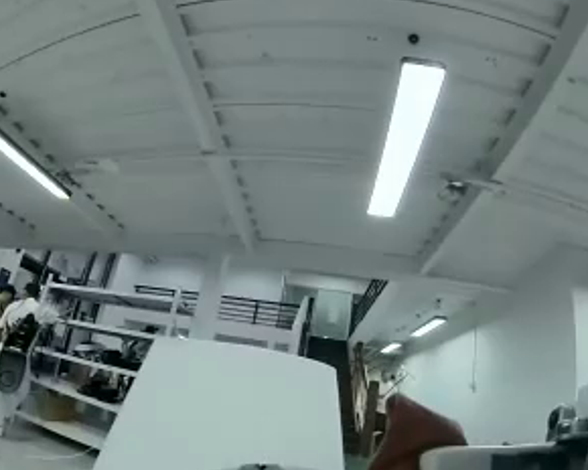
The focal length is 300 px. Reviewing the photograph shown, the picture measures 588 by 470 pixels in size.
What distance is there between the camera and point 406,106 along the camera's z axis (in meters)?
1.492

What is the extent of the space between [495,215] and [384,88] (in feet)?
5.105

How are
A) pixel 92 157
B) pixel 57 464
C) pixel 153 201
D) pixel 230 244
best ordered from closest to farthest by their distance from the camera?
pixel 57 464 → pixel 92 157 → pixel 153 201 → pixel 230 244

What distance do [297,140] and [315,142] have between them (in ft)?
0.445

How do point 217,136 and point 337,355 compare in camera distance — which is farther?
point 337,355

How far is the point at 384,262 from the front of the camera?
11.509 feet

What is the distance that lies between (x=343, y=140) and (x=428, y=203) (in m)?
0.988

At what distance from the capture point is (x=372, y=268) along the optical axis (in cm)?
348.4

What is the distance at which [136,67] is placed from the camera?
6.177 ft

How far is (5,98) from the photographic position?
1950mm

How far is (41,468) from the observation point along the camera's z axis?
4.888 ft

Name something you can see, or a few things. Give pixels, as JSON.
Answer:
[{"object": "shade", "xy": [215, 404]}]

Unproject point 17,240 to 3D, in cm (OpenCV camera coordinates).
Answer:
(-443.0, -18.8, 389.4)

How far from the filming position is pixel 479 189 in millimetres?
2205

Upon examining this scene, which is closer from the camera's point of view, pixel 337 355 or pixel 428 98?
pixel 428 98

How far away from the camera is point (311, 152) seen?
2453mm

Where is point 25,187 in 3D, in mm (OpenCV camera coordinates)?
(-3216, -787, 3028)

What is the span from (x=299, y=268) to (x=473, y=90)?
246.9cm
